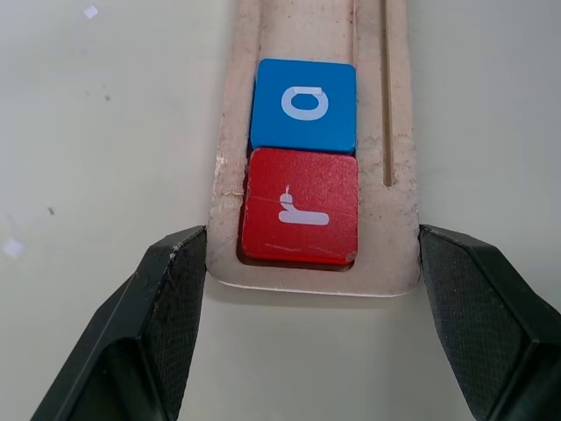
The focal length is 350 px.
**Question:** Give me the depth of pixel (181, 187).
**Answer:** Somewhere near 114 millimetres.

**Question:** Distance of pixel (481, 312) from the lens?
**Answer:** Roughly 69 millimetres.

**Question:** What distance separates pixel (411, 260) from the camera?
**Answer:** The camera is 98 millimetres from pixel (411, 260).

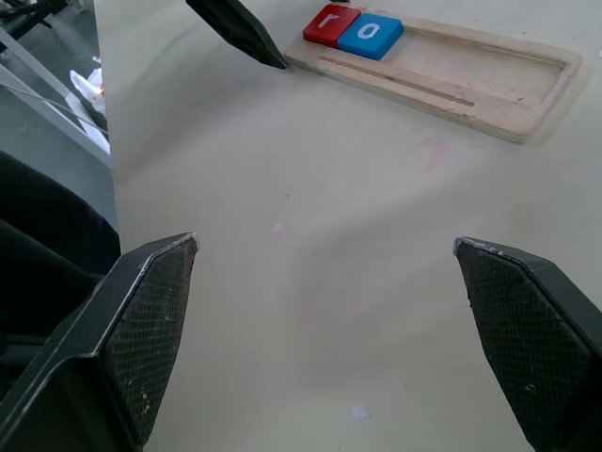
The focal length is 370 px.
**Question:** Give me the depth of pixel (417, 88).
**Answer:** Somewhere near 208 millimetres.

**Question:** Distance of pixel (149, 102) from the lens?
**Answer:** Roughly 305 millimetres.

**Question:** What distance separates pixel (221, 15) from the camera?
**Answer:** The camera is 233 millimetres from pixel (221, 15).

